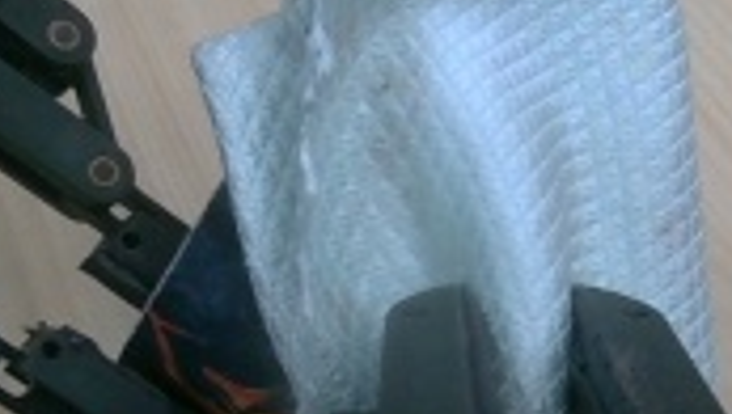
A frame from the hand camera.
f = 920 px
(1) the depth at the cloth at (488, 90)? (in centimetres) No need to be exact. Just the number.
Solution: 10
(2) How far is the cloth at (488, 90) away from the spot at (454, 259)? (in centimetres) No need to be exact. Just the number.
Solution: 2
(3) What distance separates the spot at (378, 259) from the camera? (in centimetres) No need to be exact. Just the number.
Solution: 10
(4) i need the depth for the spot at (531, 378)
(in centimetres) No need to be exact. Just the number.
Solution: 9
(5) Estimate the camera's range to the spot at (454, 259). (in centimetres) No need to be exact. Just the number.
Solution: 10
(6) Estimate, in the real 3D scene, the distance from the spot at (531, 378) to the spot at (514, 103). (in centimetres) No need to be exact. Just the number.
Solution: 3
(7) Could you work out the distance between the spot at (408, 73) and the spot at (590, 242)? (in centimetres) No need to be exact. Just the number.
Solution: 3
